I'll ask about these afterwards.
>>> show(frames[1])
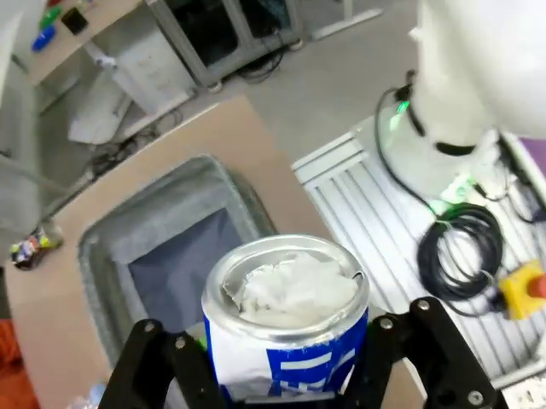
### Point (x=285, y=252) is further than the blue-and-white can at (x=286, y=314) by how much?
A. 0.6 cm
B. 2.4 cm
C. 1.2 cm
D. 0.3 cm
B.

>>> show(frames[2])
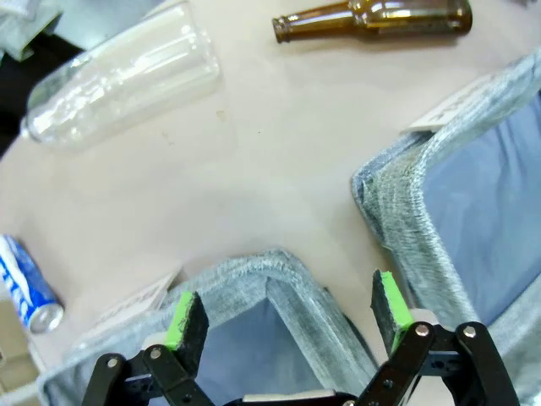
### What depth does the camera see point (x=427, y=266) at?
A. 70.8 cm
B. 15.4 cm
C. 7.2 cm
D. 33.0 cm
B.

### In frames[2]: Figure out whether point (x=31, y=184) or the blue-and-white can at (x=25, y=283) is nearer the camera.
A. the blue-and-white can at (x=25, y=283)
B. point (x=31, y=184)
A.

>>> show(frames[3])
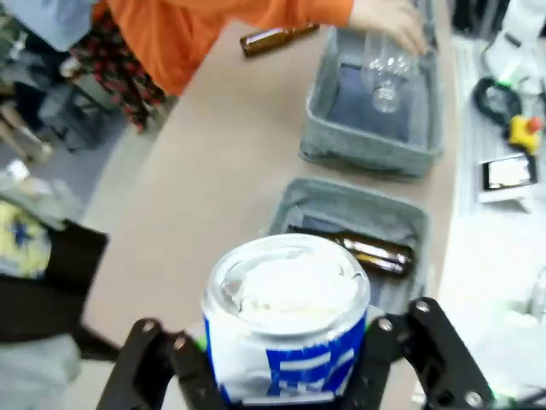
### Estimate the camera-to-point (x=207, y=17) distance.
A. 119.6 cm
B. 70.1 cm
B.

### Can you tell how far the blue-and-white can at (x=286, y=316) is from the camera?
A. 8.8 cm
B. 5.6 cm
A.

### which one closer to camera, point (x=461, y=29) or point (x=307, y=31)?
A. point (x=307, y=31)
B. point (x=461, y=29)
A.

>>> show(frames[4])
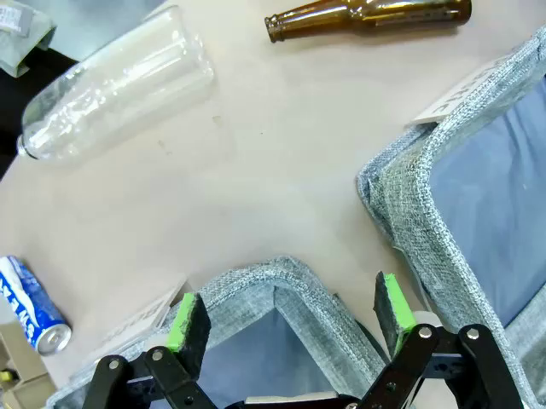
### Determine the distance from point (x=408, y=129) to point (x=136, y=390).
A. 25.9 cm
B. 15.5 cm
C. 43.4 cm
A.

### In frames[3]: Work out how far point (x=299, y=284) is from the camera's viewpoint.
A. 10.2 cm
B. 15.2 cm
A.

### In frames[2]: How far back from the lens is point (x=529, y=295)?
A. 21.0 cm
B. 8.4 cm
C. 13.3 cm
A.

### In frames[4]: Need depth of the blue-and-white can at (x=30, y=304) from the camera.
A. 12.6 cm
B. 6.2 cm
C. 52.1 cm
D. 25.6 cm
D.

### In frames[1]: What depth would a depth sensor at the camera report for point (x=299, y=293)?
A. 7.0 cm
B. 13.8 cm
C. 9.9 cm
C.

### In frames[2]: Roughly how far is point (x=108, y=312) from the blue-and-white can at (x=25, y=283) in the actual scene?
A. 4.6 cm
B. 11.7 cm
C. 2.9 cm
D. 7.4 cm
B.

